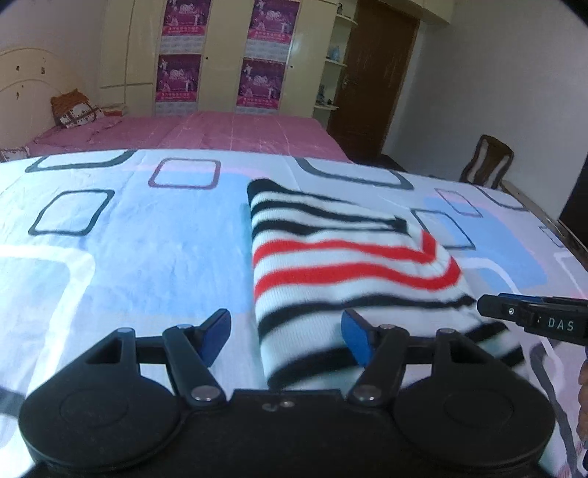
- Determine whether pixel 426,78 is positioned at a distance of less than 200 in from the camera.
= Yes.
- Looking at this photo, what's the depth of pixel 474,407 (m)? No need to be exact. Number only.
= 0.05
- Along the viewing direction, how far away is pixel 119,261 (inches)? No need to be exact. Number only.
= 9
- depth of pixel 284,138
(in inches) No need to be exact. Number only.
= 53
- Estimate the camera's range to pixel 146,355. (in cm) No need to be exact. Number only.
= 8
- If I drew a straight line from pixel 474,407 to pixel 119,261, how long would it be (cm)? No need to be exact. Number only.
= 27
